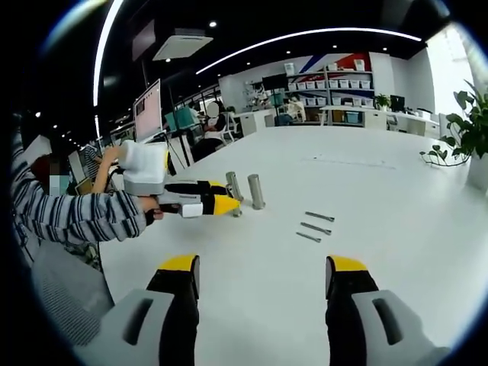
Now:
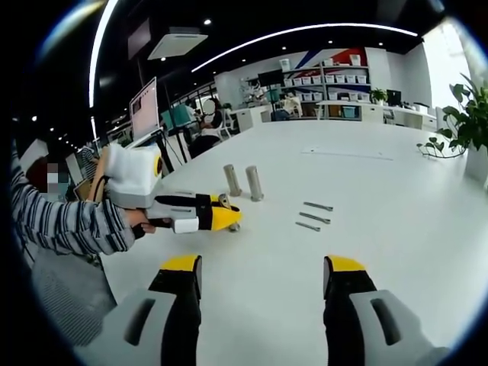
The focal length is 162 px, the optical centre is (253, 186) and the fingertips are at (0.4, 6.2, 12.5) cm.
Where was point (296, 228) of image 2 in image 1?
[297, 238]
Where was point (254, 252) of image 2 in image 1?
[254, 260]
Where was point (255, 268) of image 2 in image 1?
[255, 275]
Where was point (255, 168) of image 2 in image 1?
[257, 176]
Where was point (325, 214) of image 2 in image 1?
[327, 225]
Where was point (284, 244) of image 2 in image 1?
[284, 254]
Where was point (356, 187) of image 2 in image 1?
[358, 196]
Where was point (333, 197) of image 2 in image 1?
[335, 206]
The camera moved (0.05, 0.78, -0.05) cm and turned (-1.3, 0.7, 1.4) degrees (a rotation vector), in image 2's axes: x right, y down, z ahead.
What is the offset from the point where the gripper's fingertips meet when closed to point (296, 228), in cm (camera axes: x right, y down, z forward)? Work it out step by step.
In image 1: (297, 238)
Lens distortion: small
Corrected for the turn = (297, 238) rotated by (1.3, -0.7, -1.4) degrees = (296, 233)
Shift in y = 233 - 228 = 5 px, too small to triangulate
Depth by eye ~ 22.7 cm
Right of the camera ~ 6.3 cm
Down from the camera ~ 6.1 cm
From the fingertips = (right, down, depth) - fingertips = (6.3, 6.1, 22.7) - (0.4, 6.2, 12.5) = (5.9, -0.1, 10.2) cm
Between the fingers? no
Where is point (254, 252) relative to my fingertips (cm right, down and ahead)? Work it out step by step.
In image 1: (254, 260)
Lens distortion: small
Corrected for the turn = (254, 260) rotated by (1.3, -0.7, -1.4) degrees = (254, 256)
Shift in y = 256 - 252 = 4 px, too small to triangulate
Depth by eye ~ 20.4 cm
Right of the camera ~ 0.1 cm
Down from the camera ~ 8.9 cm
From the fingertips = (right, down, depth) - fingertips = (0.1, 8.9, 20.4) - (0.4, 6.2, 12.5) = (-0.3, 2.7, 7.9) cm
Between the fingers? no
